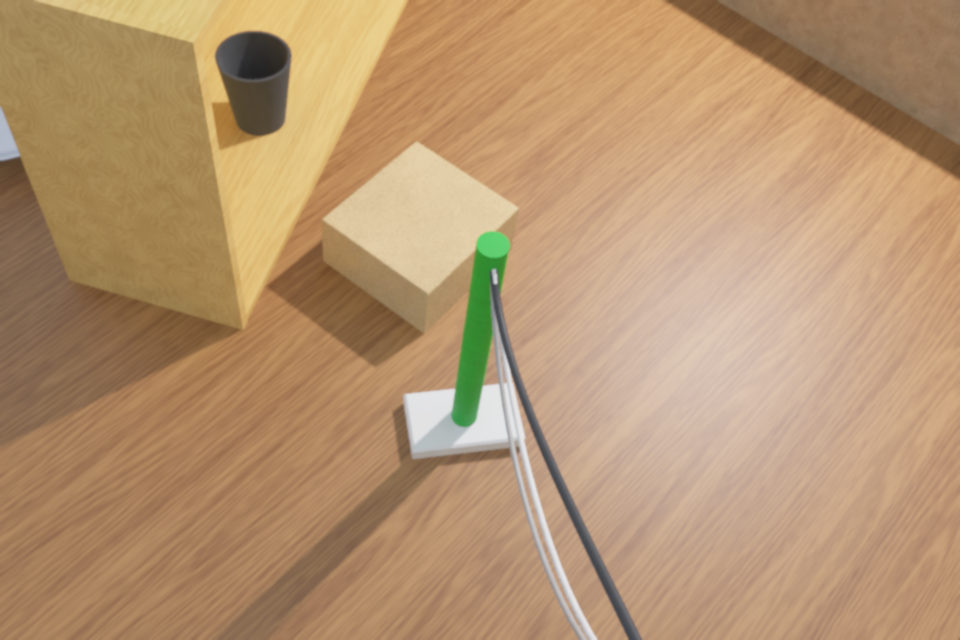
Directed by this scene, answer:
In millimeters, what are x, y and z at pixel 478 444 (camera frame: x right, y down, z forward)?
(-1, 99, 807)

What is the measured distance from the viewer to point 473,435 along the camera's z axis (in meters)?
0.810

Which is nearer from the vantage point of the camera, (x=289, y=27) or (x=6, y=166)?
(x=6, y=166)

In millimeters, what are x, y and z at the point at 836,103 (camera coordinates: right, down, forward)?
(382, -232, 1094)

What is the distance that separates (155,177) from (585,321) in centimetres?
38.3

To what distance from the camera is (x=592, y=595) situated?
29.93 inches

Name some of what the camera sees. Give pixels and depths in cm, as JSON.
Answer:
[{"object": "box", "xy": [415, 234], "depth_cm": 86.3}]

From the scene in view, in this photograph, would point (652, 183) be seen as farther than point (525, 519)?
Yes

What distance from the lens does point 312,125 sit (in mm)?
990

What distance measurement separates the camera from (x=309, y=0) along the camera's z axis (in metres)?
1.093

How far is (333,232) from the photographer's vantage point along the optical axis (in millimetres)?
864

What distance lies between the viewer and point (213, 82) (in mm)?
1010

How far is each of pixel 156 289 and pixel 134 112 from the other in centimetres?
21.1

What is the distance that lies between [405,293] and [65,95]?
0.994 feet

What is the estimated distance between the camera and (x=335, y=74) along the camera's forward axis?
1033 mm

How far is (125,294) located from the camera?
2.848 feet

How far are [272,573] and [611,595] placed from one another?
374 mm

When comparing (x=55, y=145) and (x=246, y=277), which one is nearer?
(x=55, y=145)
